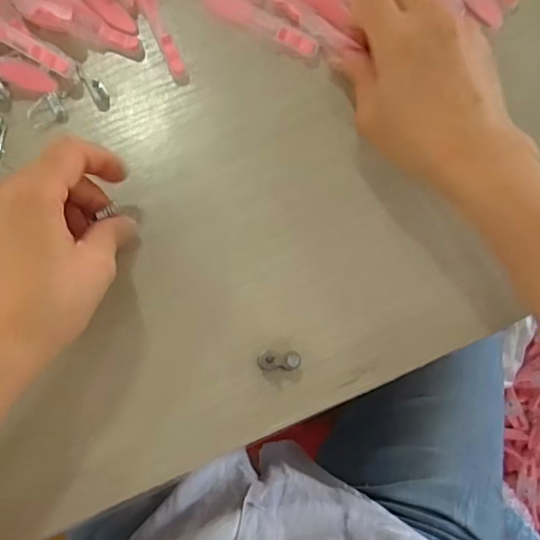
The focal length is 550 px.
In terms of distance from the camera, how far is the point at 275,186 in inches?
13.72

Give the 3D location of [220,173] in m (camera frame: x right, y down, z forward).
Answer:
(-0.032, -0.056, 0.349)

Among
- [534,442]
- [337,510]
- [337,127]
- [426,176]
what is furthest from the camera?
[534,442]

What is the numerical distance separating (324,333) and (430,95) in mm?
138

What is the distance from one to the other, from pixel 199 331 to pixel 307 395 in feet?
0.24

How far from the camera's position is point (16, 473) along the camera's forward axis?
0.985ft

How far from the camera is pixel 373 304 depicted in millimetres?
339

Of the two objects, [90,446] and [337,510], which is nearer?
[90,446]

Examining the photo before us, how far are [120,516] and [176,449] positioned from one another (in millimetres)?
194

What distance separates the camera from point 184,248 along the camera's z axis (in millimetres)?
338

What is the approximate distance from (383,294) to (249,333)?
85 mm

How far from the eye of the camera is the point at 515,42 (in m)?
0.38

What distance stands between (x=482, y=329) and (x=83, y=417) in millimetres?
242

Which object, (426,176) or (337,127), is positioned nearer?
(426,176)

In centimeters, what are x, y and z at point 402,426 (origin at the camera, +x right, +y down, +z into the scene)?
(12.3, 15.0, 51.1)

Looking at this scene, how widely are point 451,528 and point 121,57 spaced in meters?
0.43

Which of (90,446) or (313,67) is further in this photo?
(313,67)

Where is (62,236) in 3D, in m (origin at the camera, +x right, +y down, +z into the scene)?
(-0.100, -0.014, 0.265)

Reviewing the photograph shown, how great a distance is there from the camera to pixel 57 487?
0.30m

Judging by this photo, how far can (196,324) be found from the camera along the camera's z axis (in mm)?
327

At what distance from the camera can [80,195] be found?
311 millimetres

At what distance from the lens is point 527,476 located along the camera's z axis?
0.70 m

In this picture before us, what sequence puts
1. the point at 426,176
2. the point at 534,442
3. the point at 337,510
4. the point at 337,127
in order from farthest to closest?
the point at 534,442 → the point at 337,510 → the point at 337,127 → the point at 426,176
